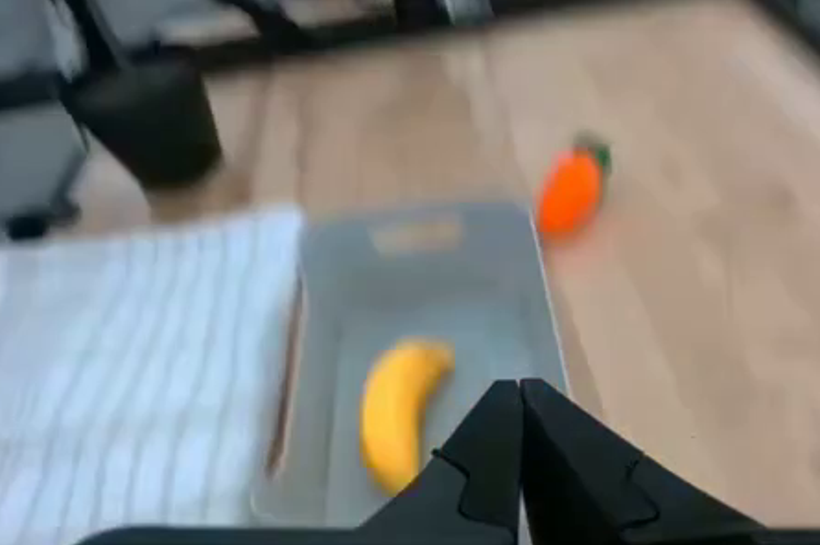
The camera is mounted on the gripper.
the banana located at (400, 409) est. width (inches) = 1.4
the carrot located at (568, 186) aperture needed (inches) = 1.7
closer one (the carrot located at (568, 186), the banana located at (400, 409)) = banana
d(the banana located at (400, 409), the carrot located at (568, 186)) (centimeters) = 20.7
